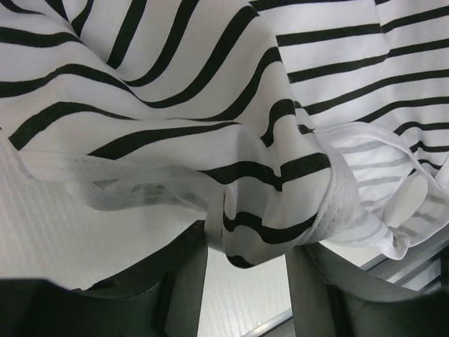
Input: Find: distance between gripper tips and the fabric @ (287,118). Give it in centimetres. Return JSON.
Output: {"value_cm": 7.0}
